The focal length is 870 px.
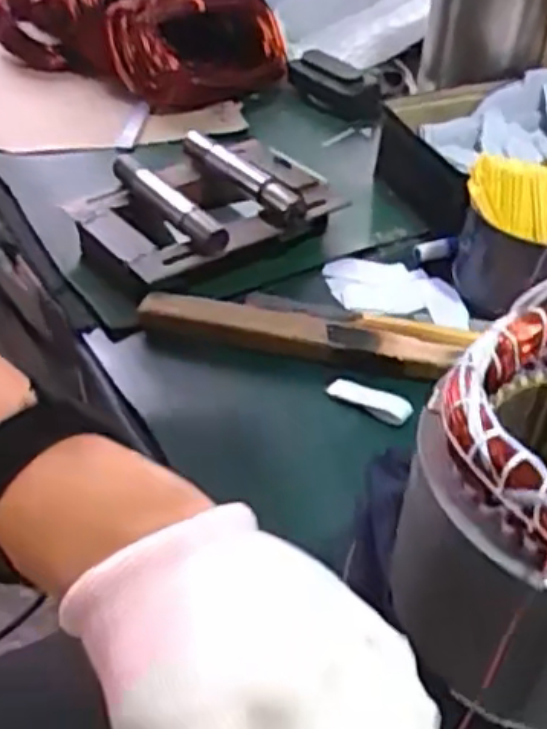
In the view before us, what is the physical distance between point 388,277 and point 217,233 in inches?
5.86

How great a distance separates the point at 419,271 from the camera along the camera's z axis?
0.71 meters

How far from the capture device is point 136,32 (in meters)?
0.91

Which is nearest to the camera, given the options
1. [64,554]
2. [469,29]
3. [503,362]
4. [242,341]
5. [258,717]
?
[258,717]

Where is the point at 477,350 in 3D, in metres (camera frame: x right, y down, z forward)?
(0.090, -0.006, 0.377)

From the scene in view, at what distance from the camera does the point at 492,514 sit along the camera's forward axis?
345 mm

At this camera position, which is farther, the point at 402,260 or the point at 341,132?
the point at 341,132

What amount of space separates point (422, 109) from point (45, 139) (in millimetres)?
390

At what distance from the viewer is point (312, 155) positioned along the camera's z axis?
2.926 ft

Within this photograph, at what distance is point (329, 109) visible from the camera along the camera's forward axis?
923 mm

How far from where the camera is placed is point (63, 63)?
0.98 m

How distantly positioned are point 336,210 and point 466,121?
184mm

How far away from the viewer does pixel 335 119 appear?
0.91 m

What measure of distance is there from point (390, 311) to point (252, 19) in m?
0.43

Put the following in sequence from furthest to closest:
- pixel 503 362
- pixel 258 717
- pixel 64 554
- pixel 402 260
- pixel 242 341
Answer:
pixel 402 260, pixel 242 341, pixel 503 362, pixel 64 554, pixel 258 717

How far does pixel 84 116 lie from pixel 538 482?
0.74 m

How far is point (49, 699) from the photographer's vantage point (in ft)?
1.92

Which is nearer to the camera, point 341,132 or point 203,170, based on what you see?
point 203,170

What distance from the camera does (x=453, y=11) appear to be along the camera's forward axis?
0.88 meters

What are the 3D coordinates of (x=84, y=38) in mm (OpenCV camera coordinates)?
(-201, -348, 968)

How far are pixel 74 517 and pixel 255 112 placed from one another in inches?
27.78

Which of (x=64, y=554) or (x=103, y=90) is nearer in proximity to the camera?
(x=64, y=554)

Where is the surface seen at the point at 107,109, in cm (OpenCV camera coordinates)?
(-16.9, -26.1, 92.1)
